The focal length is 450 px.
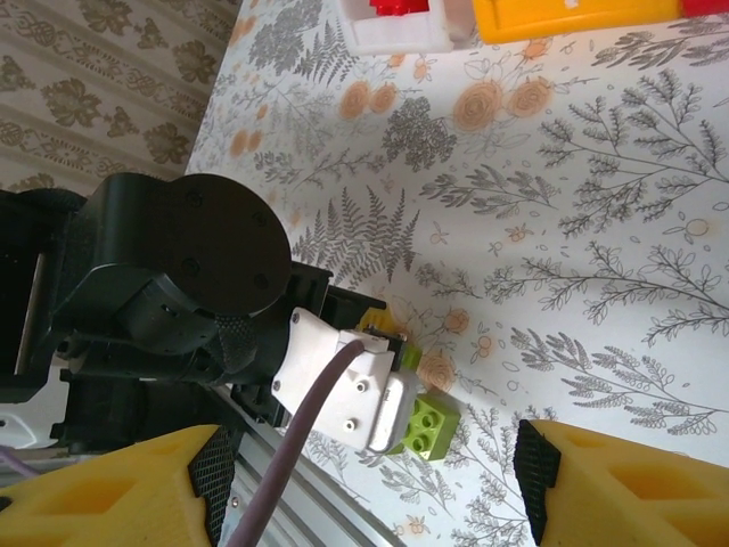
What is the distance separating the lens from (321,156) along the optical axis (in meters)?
0.452

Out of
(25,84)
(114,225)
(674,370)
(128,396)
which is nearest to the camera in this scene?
(114,225)

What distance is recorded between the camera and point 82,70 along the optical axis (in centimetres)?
62.3

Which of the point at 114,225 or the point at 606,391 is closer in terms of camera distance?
the point at 114,225

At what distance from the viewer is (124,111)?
67.1cm

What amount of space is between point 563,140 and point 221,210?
0.221m

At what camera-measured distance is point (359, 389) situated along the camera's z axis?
0.716ft

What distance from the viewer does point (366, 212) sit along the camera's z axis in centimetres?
39.0

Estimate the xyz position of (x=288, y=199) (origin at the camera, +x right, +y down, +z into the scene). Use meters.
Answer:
(-0.085, -0.078, 0.476)

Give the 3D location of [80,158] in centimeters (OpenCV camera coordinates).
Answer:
(-42.2, -16.8, 64.6)

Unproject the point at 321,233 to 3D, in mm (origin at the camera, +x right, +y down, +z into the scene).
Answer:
(-44, -38, 425)

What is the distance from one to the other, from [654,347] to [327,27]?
460mm

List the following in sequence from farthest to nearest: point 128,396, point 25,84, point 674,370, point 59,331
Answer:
point 25,84
point 128,396
point 674,370
point 59,331

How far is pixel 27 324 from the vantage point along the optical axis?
173 mm

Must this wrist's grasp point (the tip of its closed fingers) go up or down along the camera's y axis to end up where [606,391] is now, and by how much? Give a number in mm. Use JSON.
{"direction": "down", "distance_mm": 27}

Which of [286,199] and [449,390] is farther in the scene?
[286,199]

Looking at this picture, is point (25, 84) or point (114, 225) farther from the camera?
point (25, 84)

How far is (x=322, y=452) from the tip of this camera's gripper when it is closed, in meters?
0.293

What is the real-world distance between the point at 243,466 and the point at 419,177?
1.049 ft

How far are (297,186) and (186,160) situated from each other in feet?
1.238

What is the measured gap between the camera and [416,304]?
33.1 centimetres

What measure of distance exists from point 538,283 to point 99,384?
1.267 feet

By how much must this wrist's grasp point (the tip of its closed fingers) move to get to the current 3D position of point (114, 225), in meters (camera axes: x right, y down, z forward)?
(-0.080, -0.051, 0.044)

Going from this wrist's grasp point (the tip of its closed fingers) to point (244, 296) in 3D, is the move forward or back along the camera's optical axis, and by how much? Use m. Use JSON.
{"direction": "forward", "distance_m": 0.066}

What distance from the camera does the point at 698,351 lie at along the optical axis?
0.211 m

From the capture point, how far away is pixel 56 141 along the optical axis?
62.2 centimetres

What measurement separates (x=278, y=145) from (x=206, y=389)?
0.942ft
